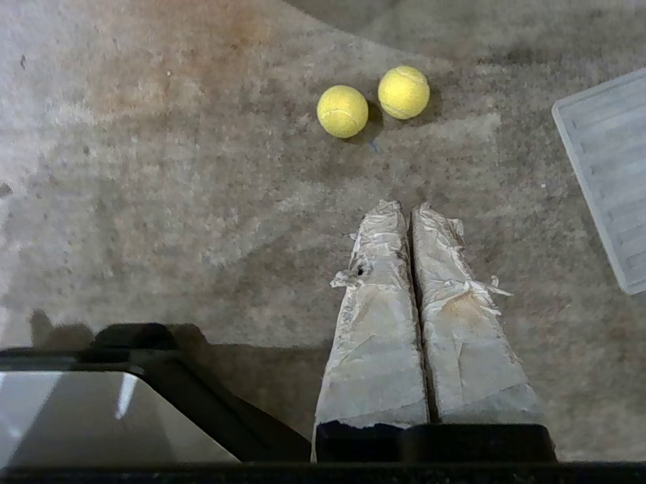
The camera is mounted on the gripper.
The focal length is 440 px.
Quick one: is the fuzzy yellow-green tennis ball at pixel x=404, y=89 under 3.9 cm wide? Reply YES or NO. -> NO
